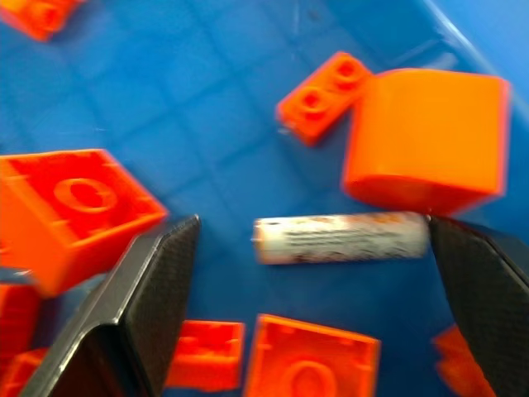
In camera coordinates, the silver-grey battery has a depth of 10 cm.
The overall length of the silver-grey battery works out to 5 cm.
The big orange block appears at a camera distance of 8 cm.
